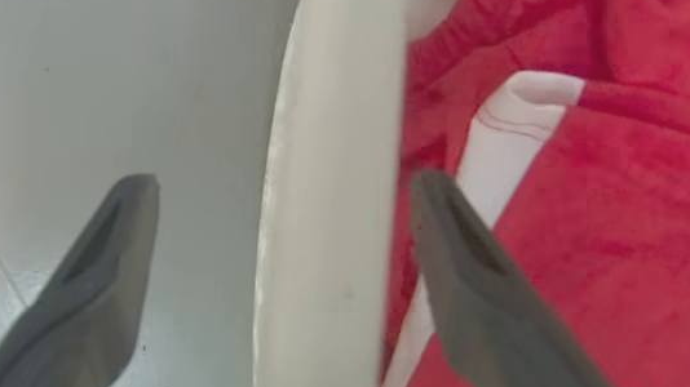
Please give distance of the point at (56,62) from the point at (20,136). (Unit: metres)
About 0.028 metres

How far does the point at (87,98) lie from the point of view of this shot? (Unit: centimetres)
About 21.1 centimetres

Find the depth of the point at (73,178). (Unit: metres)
About 0.208 metres

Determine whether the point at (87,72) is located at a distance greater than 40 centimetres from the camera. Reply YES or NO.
NO

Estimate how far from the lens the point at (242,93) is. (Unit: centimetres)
About 22.1 centimetres

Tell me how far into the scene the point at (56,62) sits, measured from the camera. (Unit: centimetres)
About 20.8 centimetres

